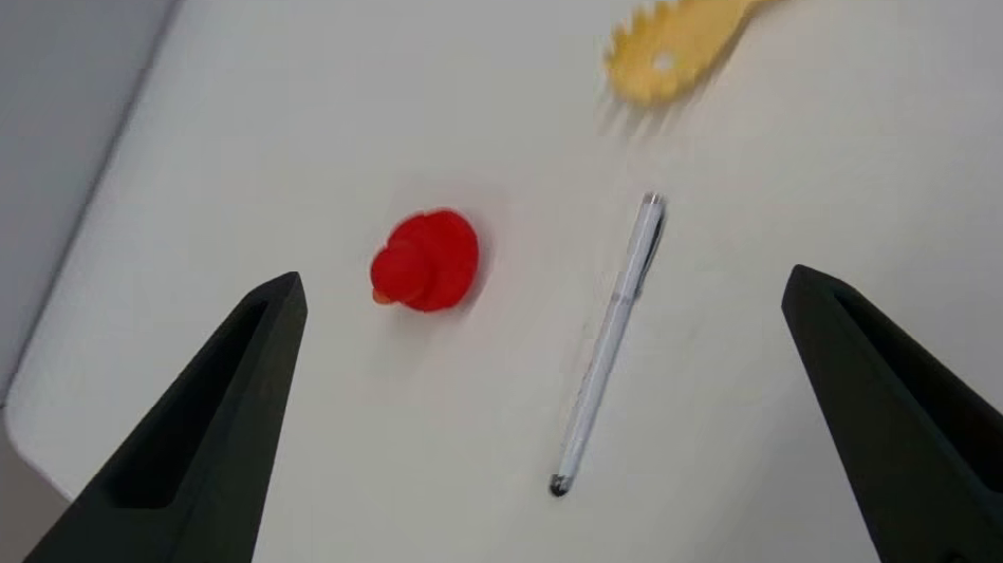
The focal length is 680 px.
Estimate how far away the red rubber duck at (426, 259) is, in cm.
30.7
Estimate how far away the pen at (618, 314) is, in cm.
30.2
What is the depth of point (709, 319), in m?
0.290
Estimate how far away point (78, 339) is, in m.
0.417
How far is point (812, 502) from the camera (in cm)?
27.5
